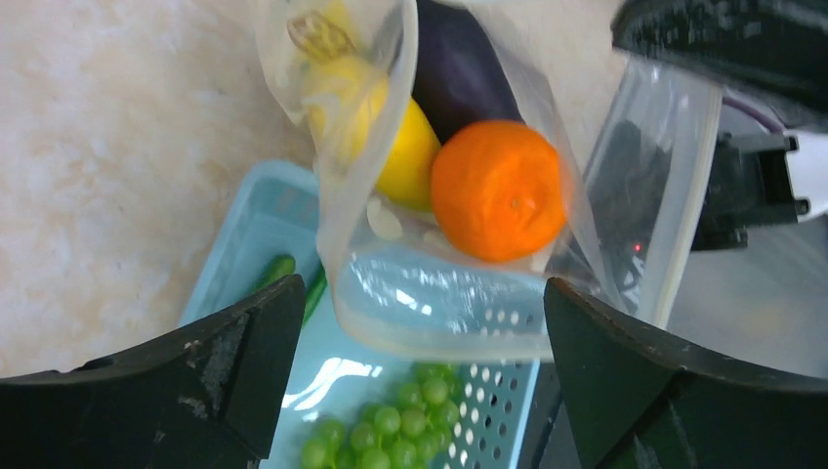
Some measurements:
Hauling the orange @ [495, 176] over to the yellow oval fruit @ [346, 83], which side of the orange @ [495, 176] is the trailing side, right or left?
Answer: right
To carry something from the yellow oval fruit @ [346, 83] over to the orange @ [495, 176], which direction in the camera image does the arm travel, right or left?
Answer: right
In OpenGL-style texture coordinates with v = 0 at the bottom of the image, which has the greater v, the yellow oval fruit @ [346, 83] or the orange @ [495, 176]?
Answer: the yellow oval fruit
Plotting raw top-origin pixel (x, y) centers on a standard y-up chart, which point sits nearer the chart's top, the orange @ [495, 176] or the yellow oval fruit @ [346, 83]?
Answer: the orange
